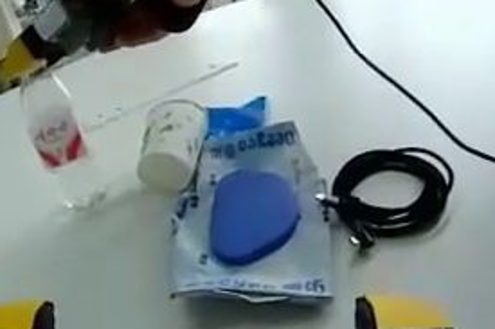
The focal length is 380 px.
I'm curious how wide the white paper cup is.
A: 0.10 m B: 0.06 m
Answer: B
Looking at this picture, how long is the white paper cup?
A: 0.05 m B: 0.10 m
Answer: B
